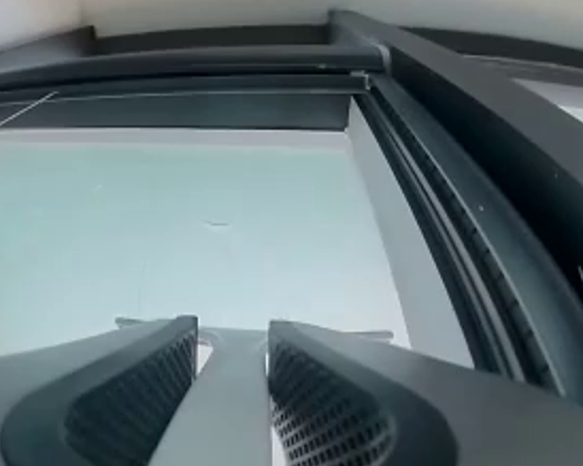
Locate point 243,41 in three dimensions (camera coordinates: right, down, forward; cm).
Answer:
(-15.5, -67.3, 99.0)

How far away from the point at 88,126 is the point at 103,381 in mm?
447

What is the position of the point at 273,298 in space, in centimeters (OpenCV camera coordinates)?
(-1.2, 4.7, 23.0)

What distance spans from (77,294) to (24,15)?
1.016m

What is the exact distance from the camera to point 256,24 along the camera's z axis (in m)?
1.023

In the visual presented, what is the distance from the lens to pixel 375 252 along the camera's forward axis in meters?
0.264

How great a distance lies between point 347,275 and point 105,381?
20.5 centimetres

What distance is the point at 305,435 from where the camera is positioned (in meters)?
0.091

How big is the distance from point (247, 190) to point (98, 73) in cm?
27.0

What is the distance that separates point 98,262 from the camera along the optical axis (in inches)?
9.45

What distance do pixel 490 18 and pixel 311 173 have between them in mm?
1310

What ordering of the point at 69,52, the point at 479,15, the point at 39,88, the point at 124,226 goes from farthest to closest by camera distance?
the point at 479,15
the point at 69,52
the point at 39,88
the point at 124,226

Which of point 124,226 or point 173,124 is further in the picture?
point 173,124

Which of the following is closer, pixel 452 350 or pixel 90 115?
pixel 452 350

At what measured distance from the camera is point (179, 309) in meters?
0.216

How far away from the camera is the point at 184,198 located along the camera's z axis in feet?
1.025

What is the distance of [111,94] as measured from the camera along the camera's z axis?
1.111 ft

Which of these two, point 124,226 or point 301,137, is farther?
point 301,137

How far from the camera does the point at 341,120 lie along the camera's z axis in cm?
40.8

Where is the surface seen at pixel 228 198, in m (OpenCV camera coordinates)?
(-0.062, -0.033, 0.315)

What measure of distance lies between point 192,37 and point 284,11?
1.180 feet

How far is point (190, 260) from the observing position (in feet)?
0.821

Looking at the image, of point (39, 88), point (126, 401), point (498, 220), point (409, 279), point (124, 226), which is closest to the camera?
point (126, 401)
